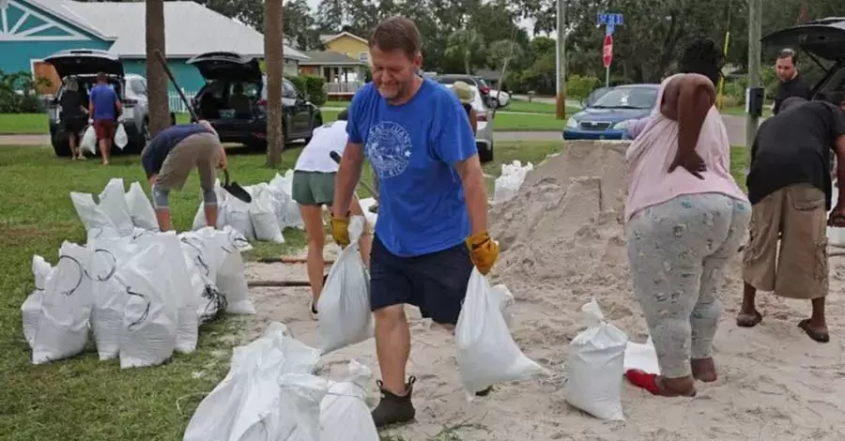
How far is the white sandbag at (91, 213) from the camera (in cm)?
670.3
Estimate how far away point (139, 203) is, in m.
7.293
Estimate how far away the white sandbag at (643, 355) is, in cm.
468.0
